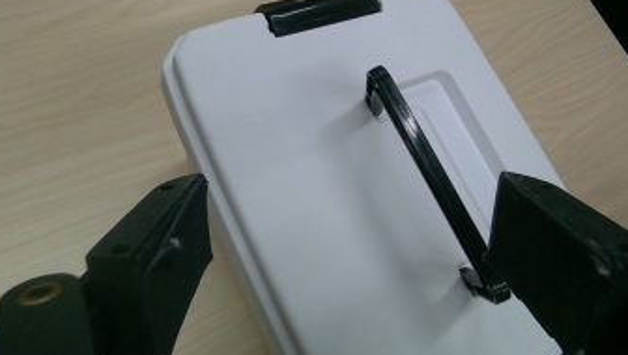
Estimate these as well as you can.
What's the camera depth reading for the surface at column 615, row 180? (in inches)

18.0 in.

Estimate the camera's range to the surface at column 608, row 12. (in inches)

22.7 in.

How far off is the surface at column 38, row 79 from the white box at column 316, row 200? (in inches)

9.8 in.

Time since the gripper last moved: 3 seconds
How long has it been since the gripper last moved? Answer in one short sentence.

The gripper last moved 3 seconds ago.

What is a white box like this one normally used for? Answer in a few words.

Storing and carrying things

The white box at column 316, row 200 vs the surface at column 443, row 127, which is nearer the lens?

The white box at column 316, row 200.

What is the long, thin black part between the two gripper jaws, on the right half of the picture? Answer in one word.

Handle

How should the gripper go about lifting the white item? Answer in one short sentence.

Close the jaws firmly around the black bar on top and lift slowly, keeping it steady.

